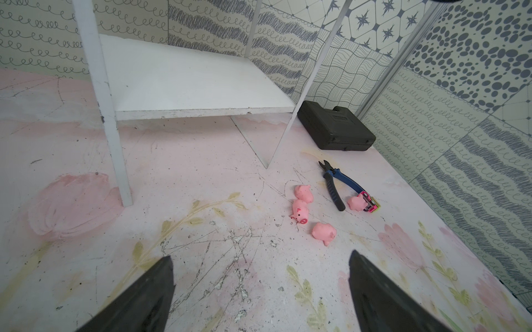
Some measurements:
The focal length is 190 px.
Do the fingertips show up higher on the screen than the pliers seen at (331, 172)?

No.

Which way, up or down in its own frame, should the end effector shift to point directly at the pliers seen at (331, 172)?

Down.

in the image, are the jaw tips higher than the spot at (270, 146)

No.

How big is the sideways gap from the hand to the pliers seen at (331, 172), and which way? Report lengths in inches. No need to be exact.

Right by 7 inches.

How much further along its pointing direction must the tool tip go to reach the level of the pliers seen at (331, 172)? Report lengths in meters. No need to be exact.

0.37 meters.

